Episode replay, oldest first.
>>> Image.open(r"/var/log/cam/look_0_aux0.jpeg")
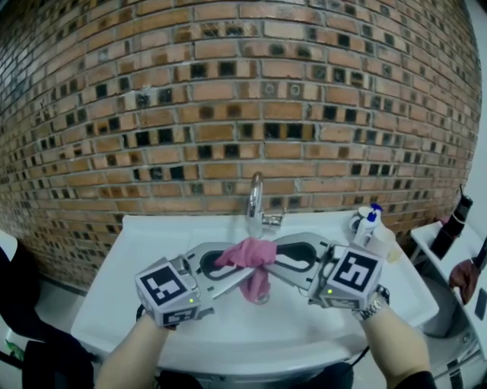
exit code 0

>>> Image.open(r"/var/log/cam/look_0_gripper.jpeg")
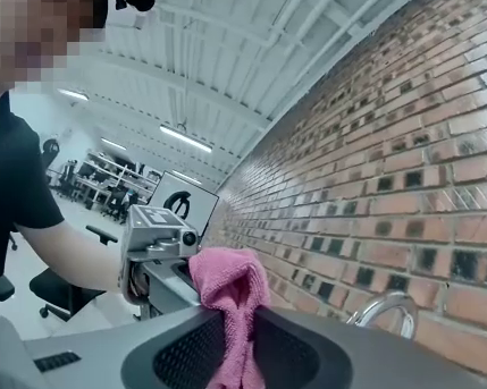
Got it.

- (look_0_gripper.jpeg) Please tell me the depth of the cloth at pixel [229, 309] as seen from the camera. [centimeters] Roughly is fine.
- 9 cm
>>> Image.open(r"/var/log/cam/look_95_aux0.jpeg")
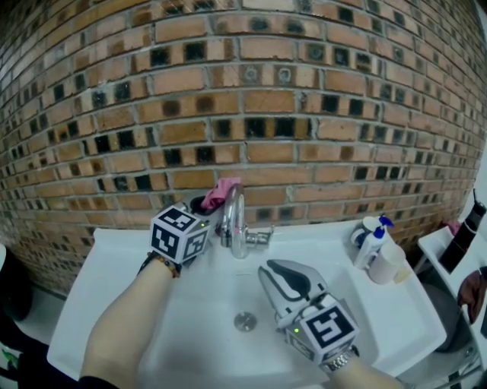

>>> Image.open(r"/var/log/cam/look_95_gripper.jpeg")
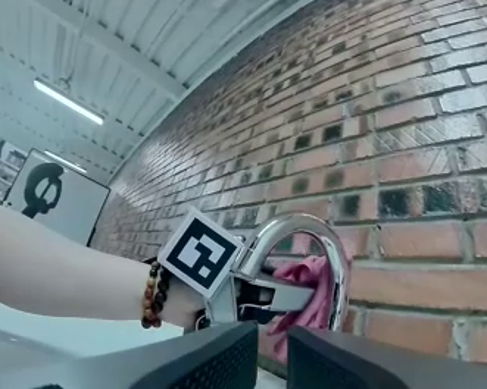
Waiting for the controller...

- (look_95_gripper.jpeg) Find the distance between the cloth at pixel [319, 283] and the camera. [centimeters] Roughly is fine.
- 24 cm
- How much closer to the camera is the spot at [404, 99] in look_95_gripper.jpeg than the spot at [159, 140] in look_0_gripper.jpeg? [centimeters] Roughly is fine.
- 374 cm
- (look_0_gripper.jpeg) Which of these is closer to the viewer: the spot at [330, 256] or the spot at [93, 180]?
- the spot at [330, 256]
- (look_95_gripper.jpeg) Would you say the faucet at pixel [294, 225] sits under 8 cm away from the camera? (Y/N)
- N
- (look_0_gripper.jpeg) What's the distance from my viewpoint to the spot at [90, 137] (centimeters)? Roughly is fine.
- 383 cm
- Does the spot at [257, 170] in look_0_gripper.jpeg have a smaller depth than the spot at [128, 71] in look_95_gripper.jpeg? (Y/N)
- Y
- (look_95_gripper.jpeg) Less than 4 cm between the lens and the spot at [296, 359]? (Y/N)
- N
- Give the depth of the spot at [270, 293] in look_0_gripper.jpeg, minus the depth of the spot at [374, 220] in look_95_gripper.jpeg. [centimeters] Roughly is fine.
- 28 cm
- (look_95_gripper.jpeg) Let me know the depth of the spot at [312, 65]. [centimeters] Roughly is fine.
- 65 cm
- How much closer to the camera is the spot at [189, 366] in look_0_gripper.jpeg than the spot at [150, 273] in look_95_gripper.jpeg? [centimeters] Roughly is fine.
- 17 cm
